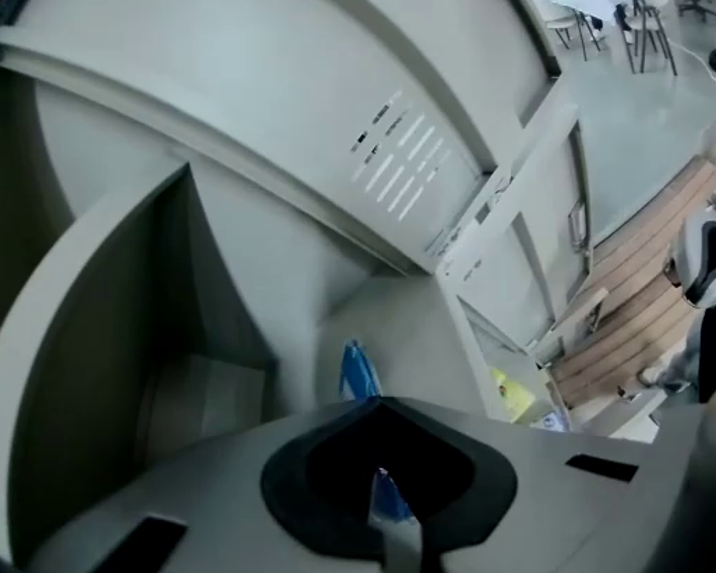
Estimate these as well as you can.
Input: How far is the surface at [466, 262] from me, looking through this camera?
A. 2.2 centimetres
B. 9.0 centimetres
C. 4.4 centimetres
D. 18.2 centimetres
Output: D
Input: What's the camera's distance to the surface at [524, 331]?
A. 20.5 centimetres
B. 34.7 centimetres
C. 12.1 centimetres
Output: B
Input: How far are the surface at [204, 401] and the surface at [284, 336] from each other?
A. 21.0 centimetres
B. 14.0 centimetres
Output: A
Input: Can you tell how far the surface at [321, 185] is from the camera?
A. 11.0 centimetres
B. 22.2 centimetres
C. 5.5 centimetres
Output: A
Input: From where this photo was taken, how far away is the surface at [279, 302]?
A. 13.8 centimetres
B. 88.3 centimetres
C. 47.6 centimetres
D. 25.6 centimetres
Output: D
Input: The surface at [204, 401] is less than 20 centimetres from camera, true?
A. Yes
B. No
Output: B
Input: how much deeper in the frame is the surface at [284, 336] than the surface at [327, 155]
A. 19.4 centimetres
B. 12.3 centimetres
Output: A
